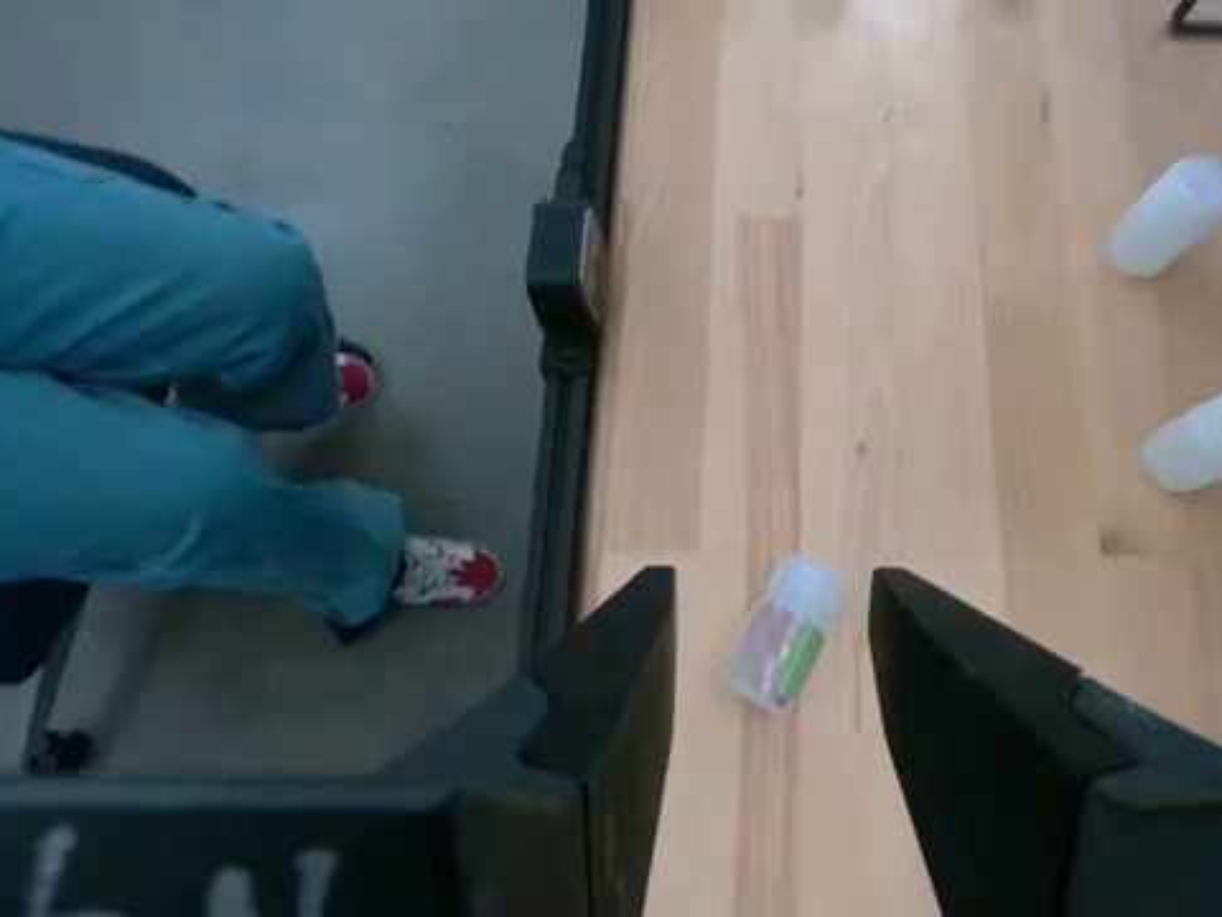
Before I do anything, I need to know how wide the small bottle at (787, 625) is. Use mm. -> 34 millimetres
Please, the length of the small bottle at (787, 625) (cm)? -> 6 centimetres
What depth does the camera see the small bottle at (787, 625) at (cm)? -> 34 centimetres
